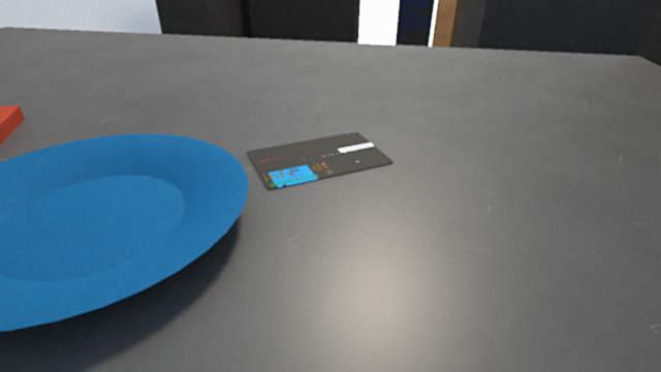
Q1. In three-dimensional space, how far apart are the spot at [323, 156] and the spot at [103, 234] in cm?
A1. 14 cm

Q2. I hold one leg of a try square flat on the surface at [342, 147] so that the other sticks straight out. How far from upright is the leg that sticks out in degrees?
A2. 0°

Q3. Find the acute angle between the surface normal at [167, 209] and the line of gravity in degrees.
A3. 0°

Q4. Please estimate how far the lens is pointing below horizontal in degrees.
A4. 32°

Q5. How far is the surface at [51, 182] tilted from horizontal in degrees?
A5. 27°

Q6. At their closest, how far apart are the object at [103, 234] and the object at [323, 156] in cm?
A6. 2 cm

